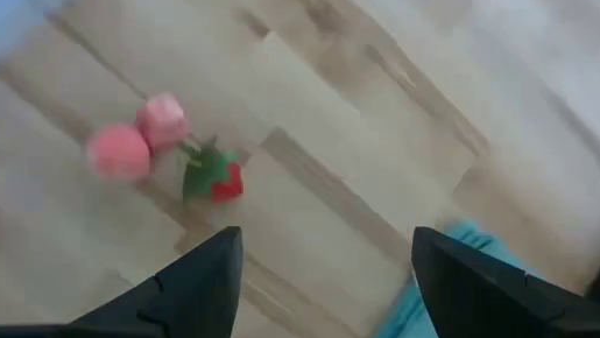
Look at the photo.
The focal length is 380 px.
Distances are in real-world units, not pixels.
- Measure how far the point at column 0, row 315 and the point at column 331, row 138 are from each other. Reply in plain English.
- The actual distance between the point at column 0, row 315 and the point at column 331, row 138 is close to 8.6 in.
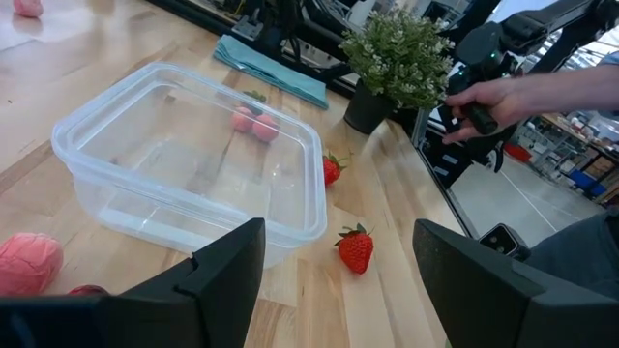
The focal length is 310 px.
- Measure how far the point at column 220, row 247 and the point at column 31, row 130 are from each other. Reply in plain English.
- The actual distance between the point at column 220, row 247 and the point at column 31, row 130 is close to 10.7 in.
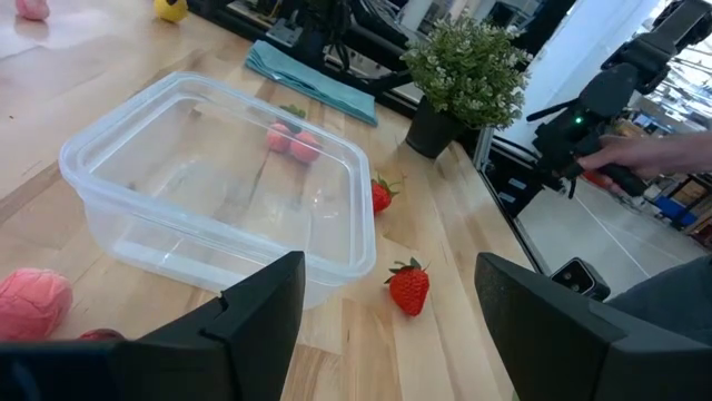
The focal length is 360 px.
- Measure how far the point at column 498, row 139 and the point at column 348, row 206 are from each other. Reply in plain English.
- The actual distance between the point at column 498, row 139 and the point at column 348, row 206 is close to 25.8 in.
